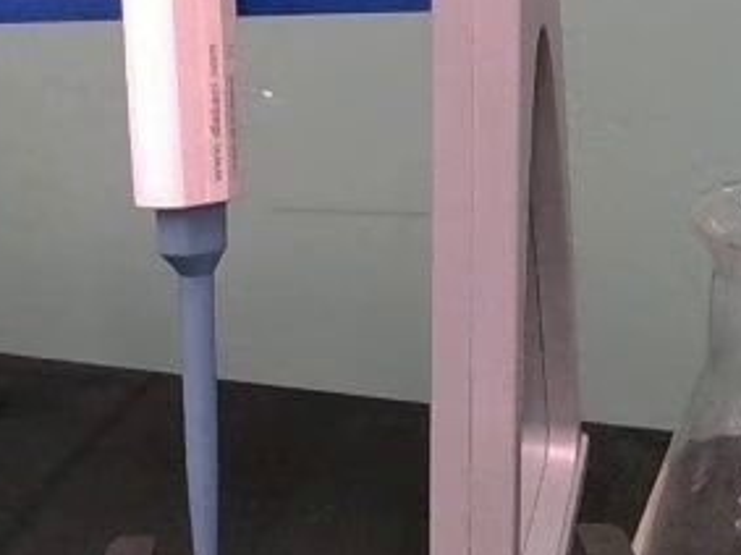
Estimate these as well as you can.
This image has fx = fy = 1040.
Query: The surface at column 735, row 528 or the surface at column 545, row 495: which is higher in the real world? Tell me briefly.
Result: The surface at column 735, row 528 is higher.
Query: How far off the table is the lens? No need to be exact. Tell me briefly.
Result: The camera is at 26 cm.
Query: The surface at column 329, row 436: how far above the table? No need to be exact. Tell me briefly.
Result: Its height is 0 cm.
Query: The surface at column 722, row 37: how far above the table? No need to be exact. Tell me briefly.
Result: Its height is 9 cm.
